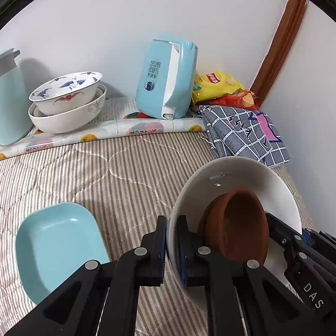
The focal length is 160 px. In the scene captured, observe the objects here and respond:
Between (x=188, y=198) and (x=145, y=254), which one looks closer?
(x=145, y=254)

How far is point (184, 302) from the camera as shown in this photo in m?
0.163

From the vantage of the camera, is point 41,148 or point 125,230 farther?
point 41,148

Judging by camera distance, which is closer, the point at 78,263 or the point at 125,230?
the point at 78,263

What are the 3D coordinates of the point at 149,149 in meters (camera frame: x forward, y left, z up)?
(0.325, 0.037, 0.038)

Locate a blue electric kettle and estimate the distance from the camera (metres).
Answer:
(168, 77), 0.299 metres

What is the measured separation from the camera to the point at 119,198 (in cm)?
24.7

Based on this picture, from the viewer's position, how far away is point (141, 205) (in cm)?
24.8

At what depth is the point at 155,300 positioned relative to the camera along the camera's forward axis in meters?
0.161

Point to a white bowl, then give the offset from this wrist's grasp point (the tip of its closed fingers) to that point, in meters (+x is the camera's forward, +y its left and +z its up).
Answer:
(235,178), offset (0.001, -0.056, 0.036)

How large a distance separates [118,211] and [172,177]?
115 millimetres

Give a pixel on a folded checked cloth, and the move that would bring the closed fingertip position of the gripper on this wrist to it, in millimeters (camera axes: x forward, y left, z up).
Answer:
[246, 131], offset (246, -201, 142)

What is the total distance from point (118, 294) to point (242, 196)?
0.106m

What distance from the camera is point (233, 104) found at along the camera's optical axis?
42.0 cm

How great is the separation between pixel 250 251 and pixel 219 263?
66 millimetres

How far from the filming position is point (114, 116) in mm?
373

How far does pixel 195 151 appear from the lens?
348 mm

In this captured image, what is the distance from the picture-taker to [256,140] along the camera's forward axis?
0.380 m

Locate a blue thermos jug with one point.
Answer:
(2, 98)

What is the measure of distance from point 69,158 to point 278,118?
2.319 ft

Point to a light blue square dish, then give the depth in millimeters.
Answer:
(57,245), 169 millimeters

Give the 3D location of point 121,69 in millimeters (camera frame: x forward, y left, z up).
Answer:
(379, 132, 285)
